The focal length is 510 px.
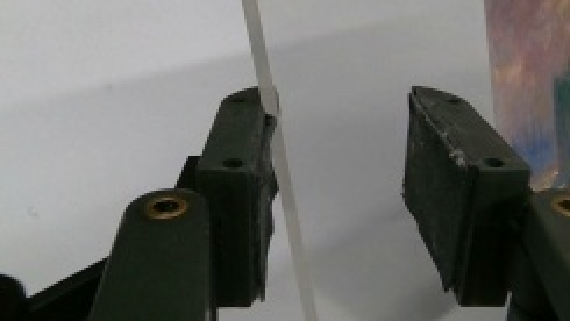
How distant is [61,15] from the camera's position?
30.1cm

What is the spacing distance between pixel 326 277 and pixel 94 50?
0.780ft

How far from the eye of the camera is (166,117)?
28.2 centimetres

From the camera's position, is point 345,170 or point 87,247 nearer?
point 345,170

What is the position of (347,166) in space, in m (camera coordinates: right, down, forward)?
(0.014, 0.001, 0.108)

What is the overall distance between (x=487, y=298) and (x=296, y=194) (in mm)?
40

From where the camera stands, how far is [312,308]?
0.109m

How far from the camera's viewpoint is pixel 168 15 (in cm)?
32.8

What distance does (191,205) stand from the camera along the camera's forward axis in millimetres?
76

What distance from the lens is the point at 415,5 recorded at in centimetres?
11.5

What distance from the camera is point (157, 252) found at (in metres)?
0.067

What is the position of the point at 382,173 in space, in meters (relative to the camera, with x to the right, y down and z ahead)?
(0.022, 0.003, 0.114)

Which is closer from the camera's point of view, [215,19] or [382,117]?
[382,117]

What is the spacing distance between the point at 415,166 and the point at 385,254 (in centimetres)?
2.3

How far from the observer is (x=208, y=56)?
1.040 ft

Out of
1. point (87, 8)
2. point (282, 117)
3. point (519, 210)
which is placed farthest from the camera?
point (87, 8)

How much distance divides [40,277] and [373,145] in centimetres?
17.0

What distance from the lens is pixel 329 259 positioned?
4.25 inches

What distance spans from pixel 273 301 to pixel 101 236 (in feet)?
0.276

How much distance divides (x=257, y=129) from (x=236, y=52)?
0.805ft

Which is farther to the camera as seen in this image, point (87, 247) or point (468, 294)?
point (87, 247)

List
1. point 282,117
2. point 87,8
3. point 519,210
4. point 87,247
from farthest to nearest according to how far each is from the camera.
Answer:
point 87,8
point 87,247
point 282,117
point 519,210

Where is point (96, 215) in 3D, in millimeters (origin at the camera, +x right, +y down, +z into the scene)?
(-87, 25, 240)
